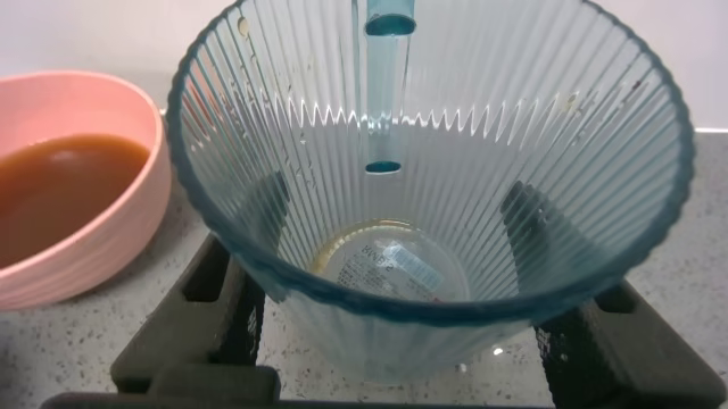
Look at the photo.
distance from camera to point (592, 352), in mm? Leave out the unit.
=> 74
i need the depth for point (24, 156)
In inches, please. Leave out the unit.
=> 9.1
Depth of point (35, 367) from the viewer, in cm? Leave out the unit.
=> 18.9
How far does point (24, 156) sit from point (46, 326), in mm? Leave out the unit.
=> 110
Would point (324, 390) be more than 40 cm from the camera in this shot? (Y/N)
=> N
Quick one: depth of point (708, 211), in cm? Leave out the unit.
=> 28.4
